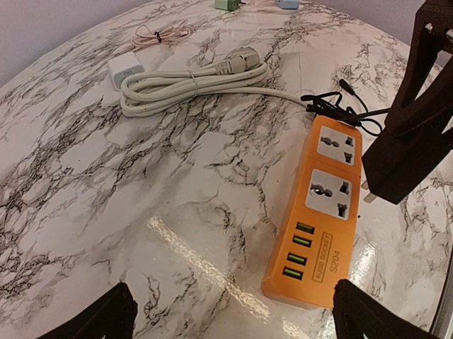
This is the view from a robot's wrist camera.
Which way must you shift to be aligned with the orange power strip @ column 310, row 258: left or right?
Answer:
right
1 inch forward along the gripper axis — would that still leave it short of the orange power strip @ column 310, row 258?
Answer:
yes
